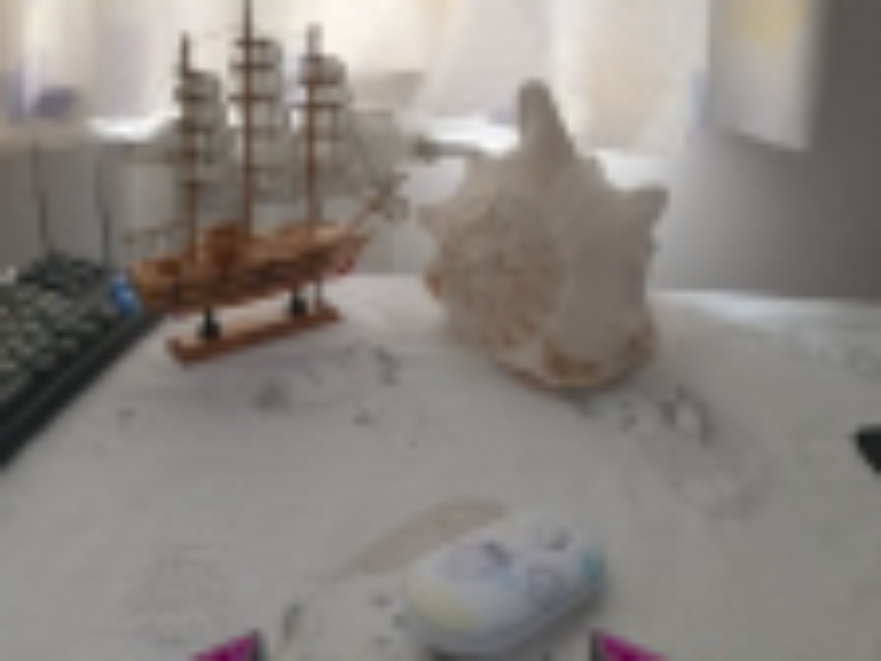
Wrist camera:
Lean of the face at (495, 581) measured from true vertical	85 degrees
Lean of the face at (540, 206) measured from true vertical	35 degrees
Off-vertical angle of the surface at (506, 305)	9 degrees
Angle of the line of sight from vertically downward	63 degrees
